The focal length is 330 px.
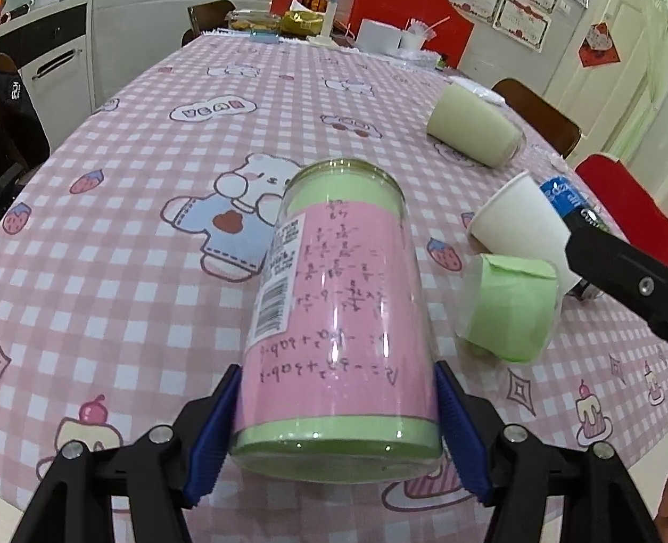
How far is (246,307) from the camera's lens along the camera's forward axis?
166mm

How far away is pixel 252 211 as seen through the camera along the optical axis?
8.49 inches

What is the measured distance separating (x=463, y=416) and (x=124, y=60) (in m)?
1.581

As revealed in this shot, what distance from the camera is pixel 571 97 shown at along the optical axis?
1650 mm

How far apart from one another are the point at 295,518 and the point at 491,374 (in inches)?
5.35

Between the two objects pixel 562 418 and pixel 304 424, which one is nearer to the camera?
pixel 304 424

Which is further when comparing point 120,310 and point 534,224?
point 534,224

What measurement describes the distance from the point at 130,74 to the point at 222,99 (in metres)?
1.204

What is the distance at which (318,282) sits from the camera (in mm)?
103

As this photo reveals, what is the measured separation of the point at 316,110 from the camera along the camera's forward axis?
355 mm

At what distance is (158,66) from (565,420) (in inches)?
25.35

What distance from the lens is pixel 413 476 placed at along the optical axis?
96mm

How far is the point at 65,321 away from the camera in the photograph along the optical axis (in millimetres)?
130

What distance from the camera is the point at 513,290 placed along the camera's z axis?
14.8 centimetres

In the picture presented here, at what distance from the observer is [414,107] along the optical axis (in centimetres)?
46.1

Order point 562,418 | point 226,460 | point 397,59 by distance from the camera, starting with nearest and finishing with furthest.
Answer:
point 226,460, point 562,418, point 397,59

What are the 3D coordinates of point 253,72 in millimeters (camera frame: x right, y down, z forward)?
(-120, -299, 416)

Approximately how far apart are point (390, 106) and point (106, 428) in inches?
19.15

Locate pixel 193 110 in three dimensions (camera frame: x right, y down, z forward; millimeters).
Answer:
(-150, -173, 299)

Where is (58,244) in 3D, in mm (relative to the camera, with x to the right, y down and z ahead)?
(-178, -20, 156)

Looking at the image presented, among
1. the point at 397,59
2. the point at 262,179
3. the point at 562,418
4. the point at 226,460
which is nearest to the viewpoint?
the point at 226,460

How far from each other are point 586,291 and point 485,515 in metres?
0.220
